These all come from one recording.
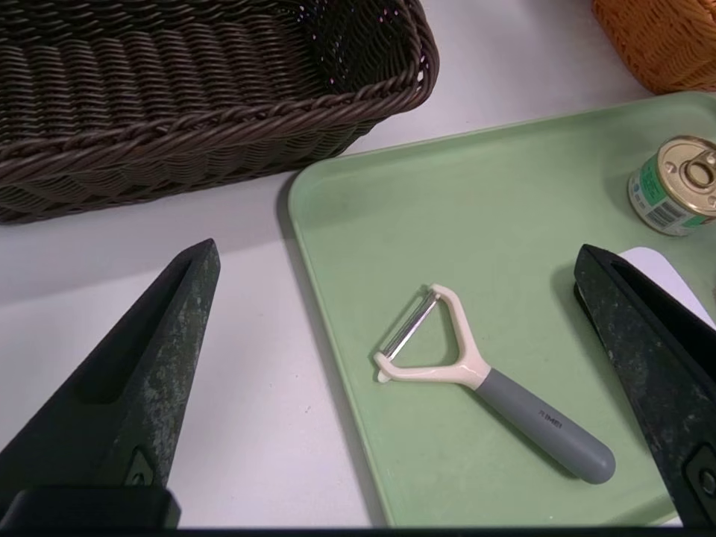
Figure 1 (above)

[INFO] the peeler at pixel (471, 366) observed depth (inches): 10.9
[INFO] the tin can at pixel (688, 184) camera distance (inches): 12.9
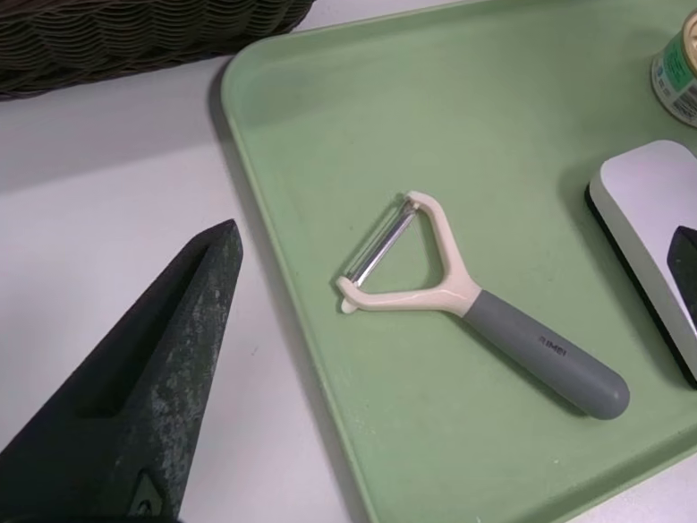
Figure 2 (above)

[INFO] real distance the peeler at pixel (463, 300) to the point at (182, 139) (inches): 6.3
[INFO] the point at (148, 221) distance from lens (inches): 11.0
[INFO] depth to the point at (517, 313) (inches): 10.3
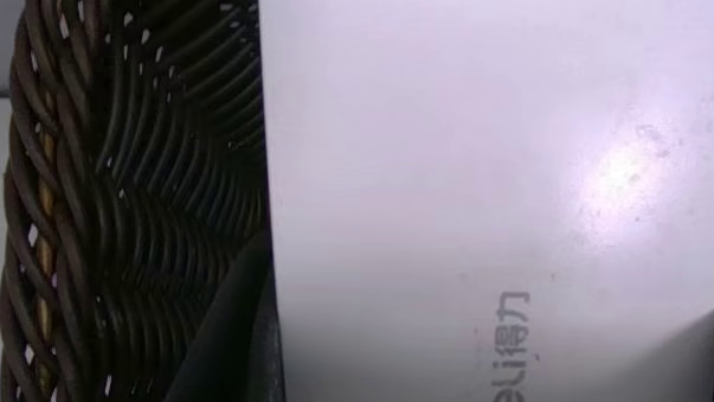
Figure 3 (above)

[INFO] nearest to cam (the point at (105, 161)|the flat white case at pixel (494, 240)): flat white case at pixel (494, 240)
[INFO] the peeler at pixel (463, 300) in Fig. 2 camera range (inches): 10.4
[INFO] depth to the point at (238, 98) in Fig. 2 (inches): 11.8
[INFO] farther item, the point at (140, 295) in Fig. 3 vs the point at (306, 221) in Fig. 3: point at (140, 295) in Fig. 3
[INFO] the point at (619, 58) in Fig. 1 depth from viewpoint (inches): 16.7
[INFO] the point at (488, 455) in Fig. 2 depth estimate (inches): 10.1
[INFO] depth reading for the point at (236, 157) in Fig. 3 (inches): 8.7
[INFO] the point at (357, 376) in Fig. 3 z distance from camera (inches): 4.5
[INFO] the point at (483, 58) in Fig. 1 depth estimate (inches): 15.8
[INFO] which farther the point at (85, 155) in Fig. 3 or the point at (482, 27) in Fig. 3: point at (85, 155) in Fig. 3
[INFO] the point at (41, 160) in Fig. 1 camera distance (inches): 7.8
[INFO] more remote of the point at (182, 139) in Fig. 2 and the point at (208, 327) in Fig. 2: point at (182, 139) in Fig. 2
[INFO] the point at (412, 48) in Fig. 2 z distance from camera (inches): 12.8
